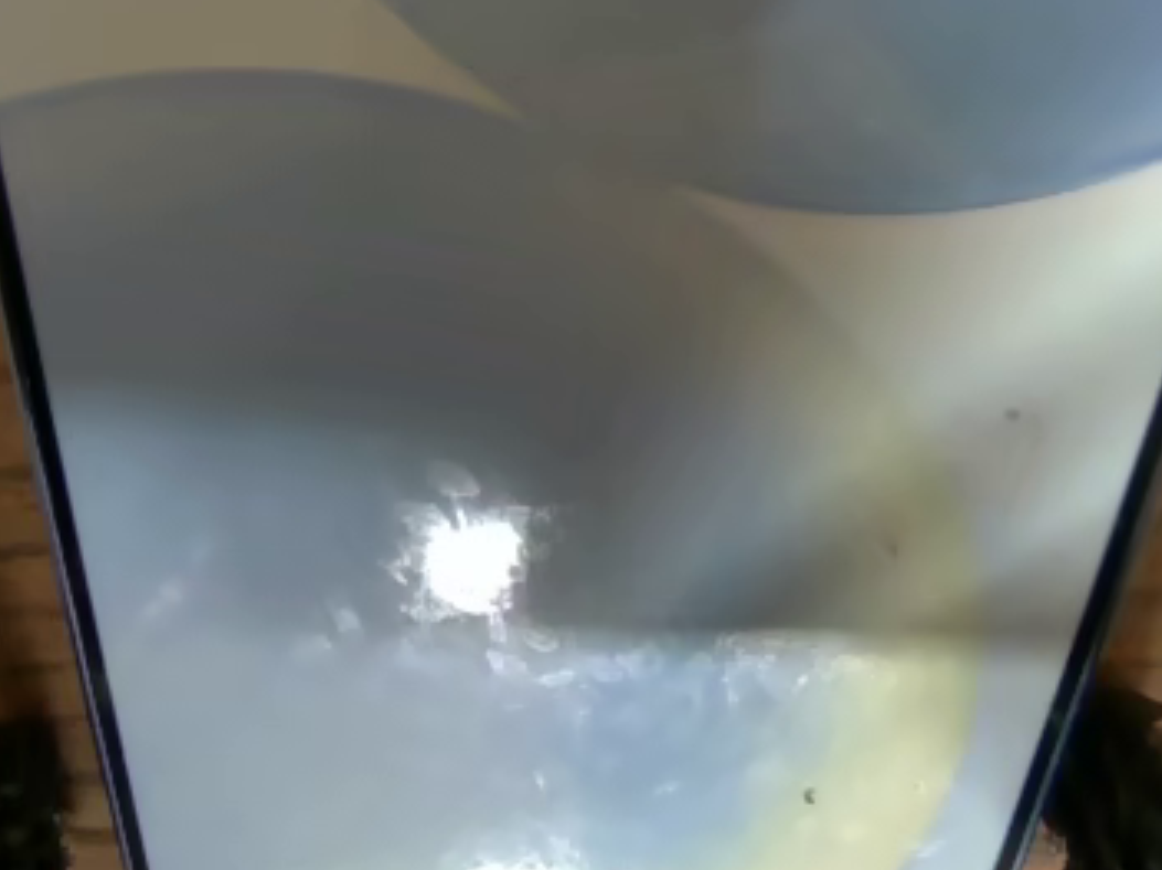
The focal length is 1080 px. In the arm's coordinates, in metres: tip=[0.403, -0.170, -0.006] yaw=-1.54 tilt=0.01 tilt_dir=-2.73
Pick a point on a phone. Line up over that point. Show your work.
Phone: at (617, 163)
Going straight down, the gripper lands at: (519, 778)
Error right in the image ~ 0.006 m
Error up in the image ~ 0.057 m
Image right, in the arm's axes = (cos(yaw), sin(yaw)) = (cos(-1.54), sin(-1.54)) = (0.031, -1.000)
Image up, in the arm's axes = (-sin(yaw), cos(yaw)) = (1.000, 0.031)
Move = error right * image right + error up * image up = 0.006 * (0.031, -1.000) + 0.057 * (1.000, 0.031) = (0.057, -0.004) m
Target = tip + move = (0.403, -0.170) + (0.057, -0.004) = (0.460, -0.174) m
Distance to move = sqrt(0.057**2 + (-0.004)**2) = 0.057 m
Lined up before the move (within 0.02 m)? 0.057 >= 0.02, so no
